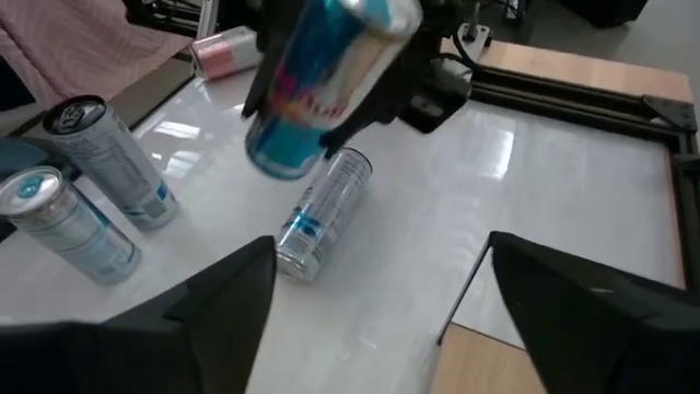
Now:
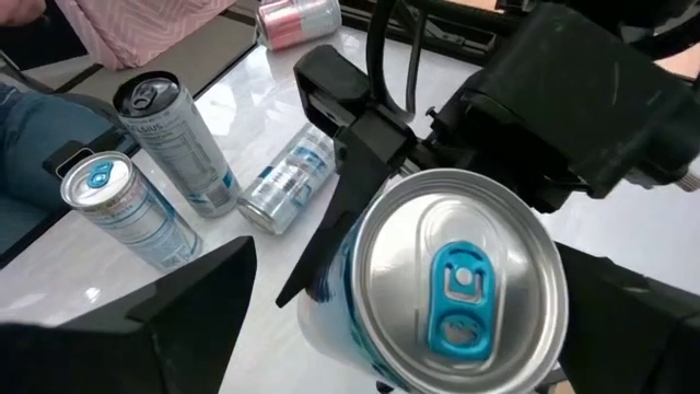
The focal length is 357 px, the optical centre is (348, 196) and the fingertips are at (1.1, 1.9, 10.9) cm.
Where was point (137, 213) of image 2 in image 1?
[67, 221]
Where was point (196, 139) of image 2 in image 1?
[125, 153]
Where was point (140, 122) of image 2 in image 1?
[68, 138]
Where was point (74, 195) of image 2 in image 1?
[6, 205]
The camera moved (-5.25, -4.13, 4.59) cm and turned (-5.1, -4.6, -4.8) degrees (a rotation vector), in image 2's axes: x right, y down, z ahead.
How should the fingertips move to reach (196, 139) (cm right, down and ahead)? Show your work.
In image 1: (125, 153)
Lens distortion: small
With the camera's turn undone = (125, 153) rotated by (5.1, 4.6, 4.8) degrees = (165, 106)
Parallax in y = 106 - 139 = -33 px
Pixels from centre = 106 - 196 = -90 px
Depth = (focal length * move down - pixels from centre * move ahead) / parallax = (357 * (-4.13) - (-90) * 4.59) / (-33) = (-1474.41 - (-413.1)) / (-33) = -1061.31 / (-33) = 32.2 cm
Right of the camera ≈ -13.8 cm
Down from the camera ≈ -5.2 cm
From the fingertips = (right, down, depth) - fingertips = (-13.8, -5.2, 32.2) - (1.1, 1.9, 10.9) = (-14.9, -7.1, 21.3) cm
Between the fingers? no
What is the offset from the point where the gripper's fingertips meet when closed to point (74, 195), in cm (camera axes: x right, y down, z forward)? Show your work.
In image 1: (6, 205)
Lens distortion: small
With the camera's turn undone = (6, 205) rotated by (5.1, 4.6, 4.8) degrees = (57, 148)
Parallax in y = 148 - 195 = -47 px
Pixels from centre = 148 - 196 = -48 px
Depth = (focal length * move down - pixels from centre * move ahead) / parallax = (357 * (-4.13) - (-48) * 4.59) / (-47) = (-1474.41 - (-220.32)) / (-47) = -1254.09 / (-47) = 26.7 cm
Right of the camera ≈ -20.8 cm
Down from the camera ≈ -0.1 cm
From the fingertips = (right, down, depth) - fingertips = (-20.8, -0.1, 26.7) - (1.1, 1.9, 10.9) = (-21.9, -2.0, 15.8) cm
Between the fingers? no
